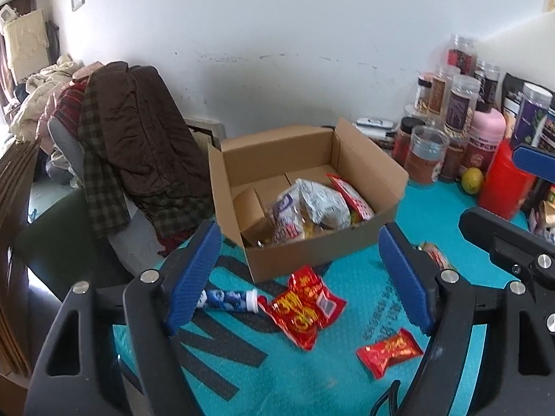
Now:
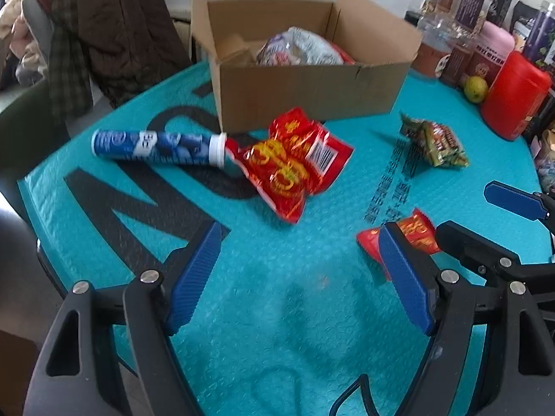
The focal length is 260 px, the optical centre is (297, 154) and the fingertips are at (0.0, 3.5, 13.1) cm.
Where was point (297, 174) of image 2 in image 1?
[310, 318]
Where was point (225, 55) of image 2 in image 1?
[247, 225]
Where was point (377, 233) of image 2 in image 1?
[371, 348]
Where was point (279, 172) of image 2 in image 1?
[297, 318]
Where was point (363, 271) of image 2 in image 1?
[360, 374]
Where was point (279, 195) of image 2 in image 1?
[298, 332]
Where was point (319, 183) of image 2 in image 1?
[327, 321]
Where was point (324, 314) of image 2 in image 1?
[333, 402]
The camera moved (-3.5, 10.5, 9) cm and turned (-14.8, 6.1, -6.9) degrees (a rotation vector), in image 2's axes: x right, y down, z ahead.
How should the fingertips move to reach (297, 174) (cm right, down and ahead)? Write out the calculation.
Match in image 1: (310, 318)
Lens distortion: too large to triangulate
Depth ≈ 21.8 cm
Right of the camera = (x - centre x) · depth / focal length = (297 - 297) · 21.8 / 260 = 0.0 cm
Down from the camera = (y - centre y) · depth / focal length = (174 - 154) · 21.8 / 260 = 1.7 cm
From the fingertips = (right, down, depth) - fingertips = (0.0, 1.7, 21.8) - (0.0, 3.5, 13.1) = (0.0, -1.8, 8.7) cm
Between the fingers? no
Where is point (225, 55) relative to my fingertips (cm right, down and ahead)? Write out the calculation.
Match in image 1: (247, 225)
Lens distortion: too large to triangulate
Depth ≈ 27.7 cm
Right of the camera ≈ -8.3 cm
Down from the camera ≈ -11.5 cm
From the fingertips = (right, down, depth) - fingertips = (-8.3, -11.5, 27.7) - (0.0, 3.5, 13.1) = (-8.3, -15.0, 14.6) cm
Between the fingers? no
